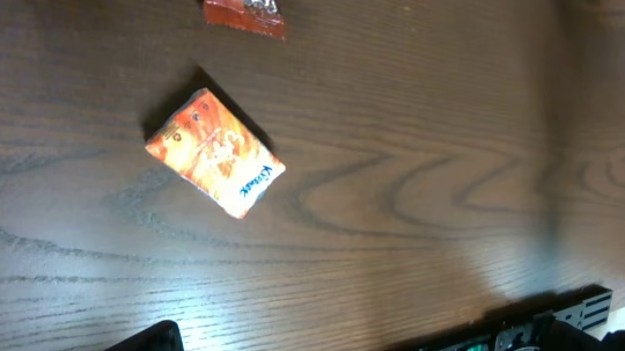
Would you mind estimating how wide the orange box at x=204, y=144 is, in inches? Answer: approx. 1.9 inches
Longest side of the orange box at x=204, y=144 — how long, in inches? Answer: approx. 2.8 inches
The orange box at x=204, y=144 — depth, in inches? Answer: approx. 9.2 inches
